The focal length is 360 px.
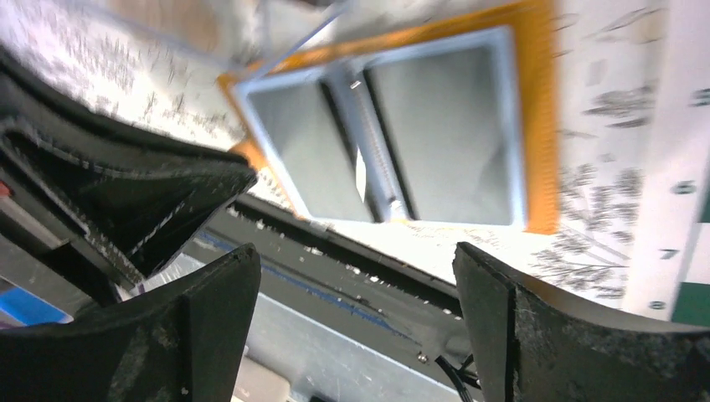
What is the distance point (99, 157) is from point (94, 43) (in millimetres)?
152

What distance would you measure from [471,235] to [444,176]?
0.04 metres

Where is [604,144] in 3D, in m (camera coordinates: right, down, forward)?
(0.095, -0.023, 0.138)

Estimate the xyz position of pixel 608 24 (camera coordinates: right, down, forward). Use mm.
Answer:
(79, -57, 114)

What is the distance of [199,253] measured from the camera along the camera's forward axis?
1.226 ft

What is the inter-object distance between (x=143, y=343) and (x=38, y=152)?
82 millimetres

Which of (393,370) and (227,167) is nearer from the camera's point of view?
(227,167)

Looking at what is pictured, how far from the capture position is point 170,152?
165mm

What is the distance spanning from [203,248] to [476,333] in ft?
1.00

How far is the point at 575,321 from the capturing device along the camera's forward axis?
2.79 inches

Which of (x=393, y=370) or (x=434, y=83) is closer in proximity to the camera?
(x=434, y=83)

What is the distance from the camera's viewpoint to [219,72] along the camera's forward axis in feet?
0.65

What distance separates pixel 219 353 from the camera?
10.7 centimetres

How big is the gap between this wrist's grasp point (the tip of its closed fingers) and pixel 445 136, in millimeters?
66

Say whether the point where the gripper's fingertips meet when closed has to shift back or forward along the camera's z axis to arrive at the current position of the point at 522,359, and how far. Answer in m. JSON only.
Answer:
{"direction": "back", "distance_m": 0.060}

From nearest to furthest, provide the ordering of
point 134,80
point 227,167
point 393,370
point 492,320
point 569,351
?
point 569,351 → point 492,320 → point 227,167 → point 134,80 → point 393,370

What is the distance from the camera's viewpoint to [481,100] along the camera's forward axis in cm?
14.7

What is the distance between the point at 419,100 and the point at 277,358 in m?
0.48

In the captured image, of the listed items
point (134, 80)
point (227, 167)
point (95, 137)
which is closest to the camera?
point (95, 137)

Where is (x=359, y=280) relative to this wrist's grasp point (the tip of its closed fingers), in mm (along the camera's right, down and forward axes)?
(2, 41, 133)

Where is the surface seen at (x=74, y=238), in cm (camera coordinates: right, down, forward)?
(-10.0, 1.2, 12.6)

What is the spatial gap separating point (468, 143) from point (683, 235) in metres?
0.10

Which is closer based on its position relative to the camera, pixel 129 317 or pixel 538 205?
pixel 129 317

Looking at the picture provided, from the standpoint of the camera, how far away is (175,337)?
83 millimetres

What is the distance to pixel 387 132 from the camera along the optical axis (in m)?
0.18

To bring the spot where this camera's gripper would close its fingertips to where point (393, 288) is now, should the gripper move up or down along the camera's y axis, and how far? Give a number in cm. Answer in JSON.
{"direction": "down", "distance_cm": 4.3}

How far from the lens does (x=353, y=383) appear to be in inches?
17.88
